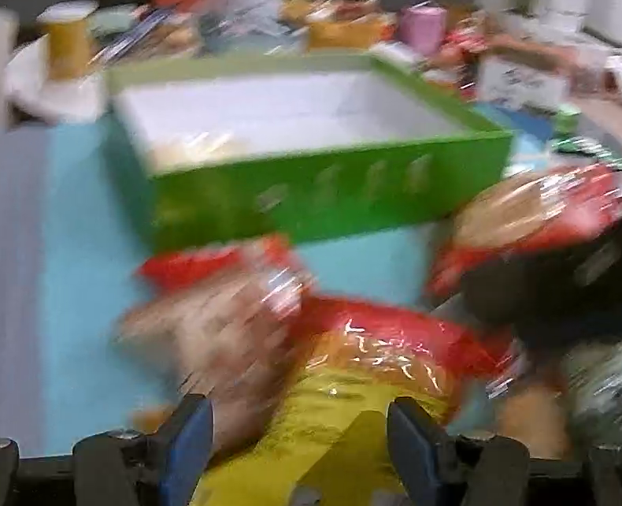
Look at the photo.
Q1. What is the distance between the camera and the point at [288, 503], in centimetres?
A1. 15.3 cm

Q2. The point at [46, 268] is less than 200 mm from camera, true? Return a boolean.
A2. False

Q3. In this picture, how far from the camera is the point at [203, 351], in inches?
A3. 9.7 in

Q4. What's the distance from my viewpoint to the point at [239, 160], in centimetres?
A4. 32.7 cm

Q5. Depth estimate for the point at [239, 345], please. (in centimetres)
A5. 25.0 cm

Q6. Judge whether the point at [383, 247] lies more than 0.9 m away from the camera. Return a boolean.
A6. False

